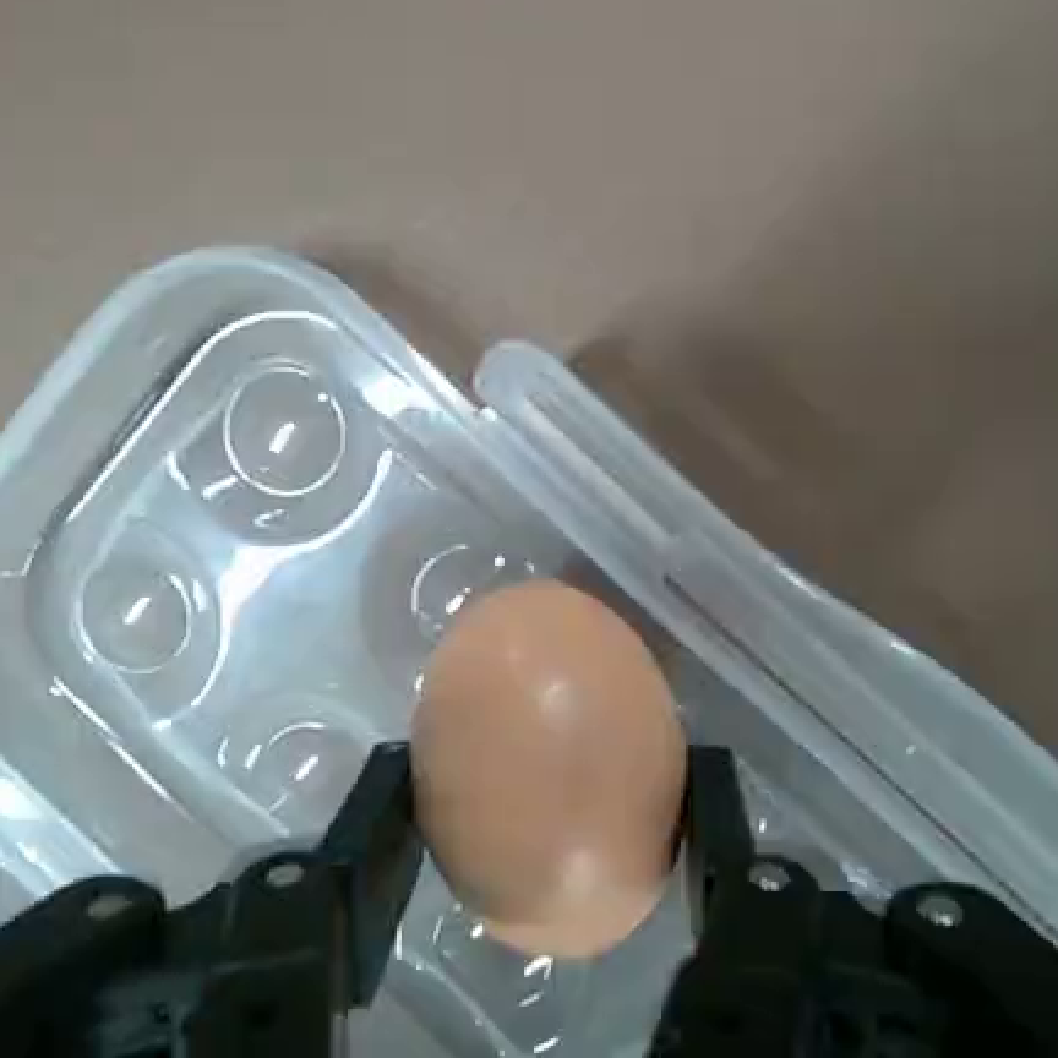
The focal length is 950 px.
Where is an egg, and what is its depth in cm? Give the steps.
Position in the image: (544, 726)
Edges: (548, 581), (548, 953)
Size in the image = 953 - 581 = 372 px
Actual size ≈ 5.3 cm
Depth = focal length × actual size / size in the image = 950 × 5.3 / 372 = 13.5 cm
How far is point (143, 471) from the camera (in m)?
0.18
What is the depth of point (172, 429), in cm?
17.9
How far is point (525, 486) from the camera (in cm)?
16.1
